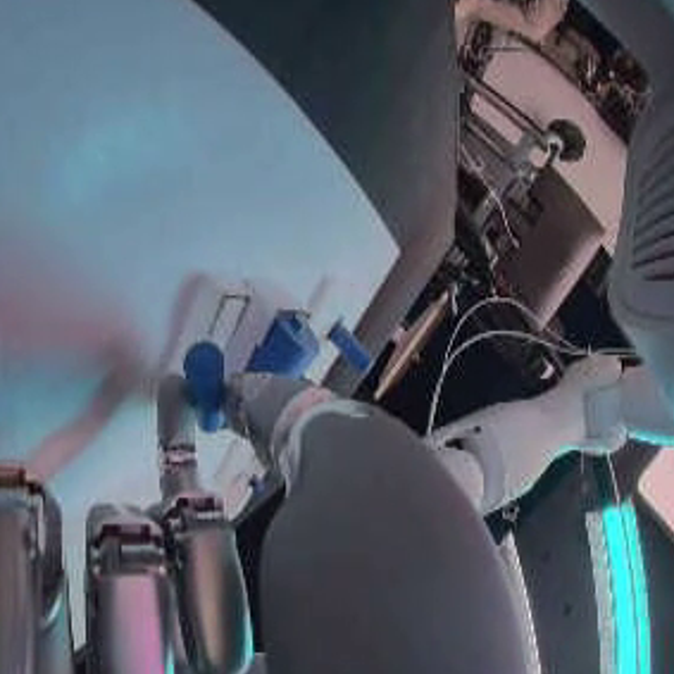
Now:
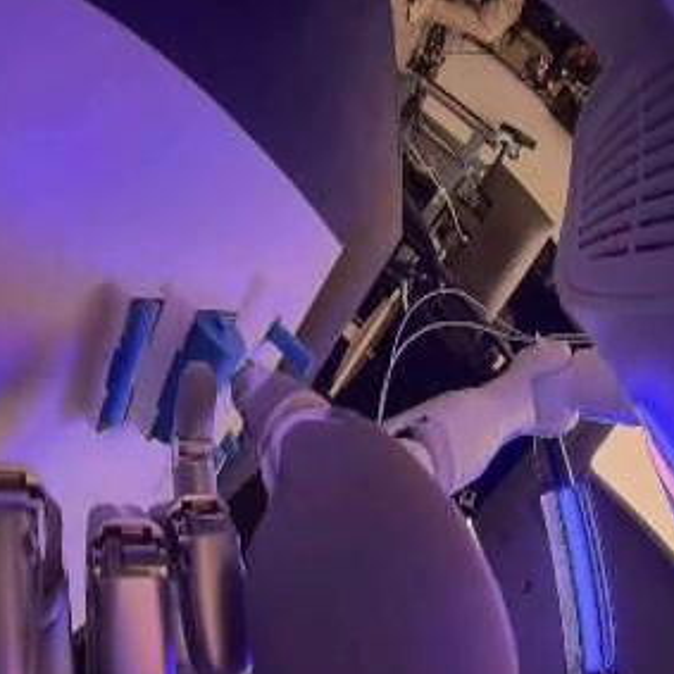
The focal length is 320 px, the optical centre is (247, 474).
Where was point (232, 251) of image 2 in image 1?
[303, 252]
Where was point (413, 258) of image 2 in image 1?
[463, 261]
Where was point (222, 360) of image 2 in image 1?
[299, 358]
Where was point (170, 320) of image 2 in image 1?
[253, 317]
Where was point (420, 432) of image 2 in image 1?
[470, 443]
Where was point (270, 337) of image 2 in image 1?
[331, 336]
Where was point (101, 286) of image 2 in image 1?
[192, 281]
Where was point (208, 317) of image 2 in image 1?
[287, 316]
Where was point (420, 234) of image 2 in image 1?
[471, 237]
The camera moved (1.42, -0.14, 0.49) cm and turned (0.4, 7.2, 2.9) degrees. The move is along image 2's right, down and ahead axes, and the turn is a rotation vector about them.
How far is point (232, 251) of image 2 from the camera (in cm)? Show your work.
In image 1: (303, 252)
Lens distortion: too large to triangulate
Depth ≈ 15.6 cm
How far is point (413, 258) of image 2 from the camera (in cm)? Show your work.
In image 1: (463, 261)
Lens distortion: too large to triangulate
Depth ≈ 64.7 cm
